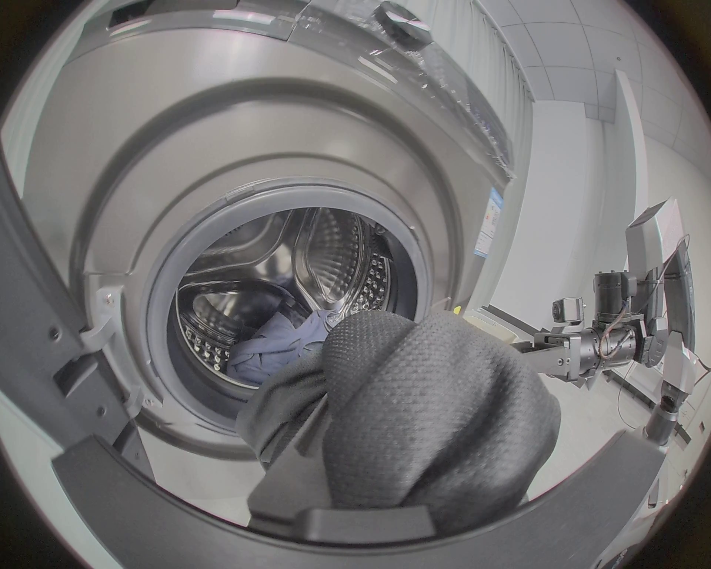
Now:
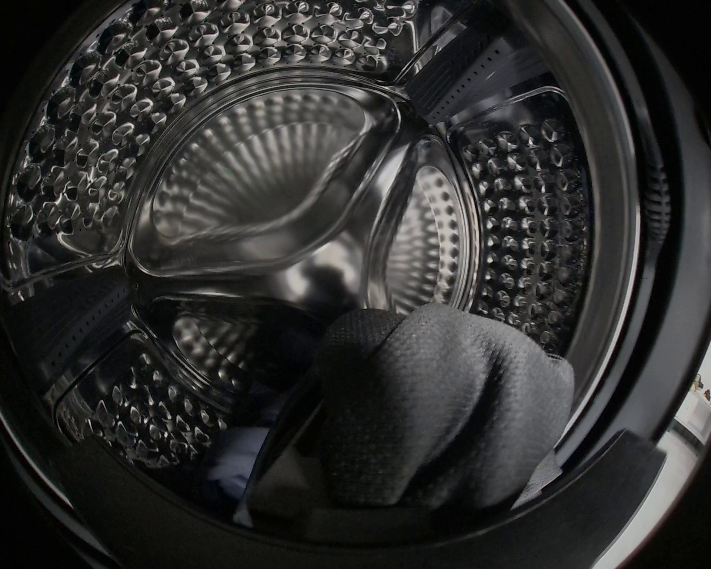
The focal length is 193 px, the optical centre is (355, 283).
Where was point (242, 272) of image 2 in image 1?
[234, 267]
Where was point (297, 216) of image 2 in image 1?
[258, 239]
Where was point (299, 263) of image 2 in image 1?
[264, 261]
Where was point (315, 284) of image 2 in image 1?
[270, 270]
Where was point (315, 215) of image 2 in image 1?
[266, 238]
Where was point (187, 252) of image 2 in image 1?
[201, 260]
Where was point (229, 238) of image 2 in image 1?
[224, 251]
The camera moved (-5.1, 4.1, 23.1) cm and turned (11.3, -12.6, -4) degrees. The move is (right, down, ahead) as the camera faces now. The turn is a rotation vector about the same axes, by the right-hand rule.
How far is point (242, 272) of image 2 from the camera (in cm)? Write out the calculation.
Match in image 1: (234, 267)
Lens distortion: too large to triangulate
Depth by eye ≈ 18.2 cm
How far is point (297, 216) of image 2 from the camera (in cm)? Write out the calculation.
Match in image 1: (258, 239)
Lens distortion: too large to triangulate
Depth by eye ≈ 17.8 cm
